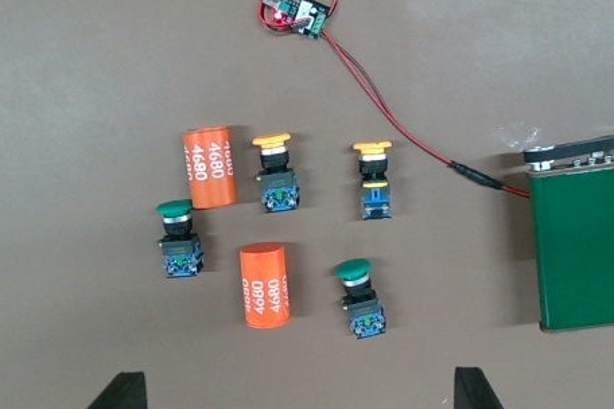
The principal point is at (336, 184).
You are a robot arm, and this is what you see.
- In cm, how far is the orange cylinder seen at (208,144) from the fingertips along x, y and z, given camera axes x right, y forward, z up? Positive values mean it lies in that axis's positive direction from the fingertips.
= -11.7, 35.2, 10.2
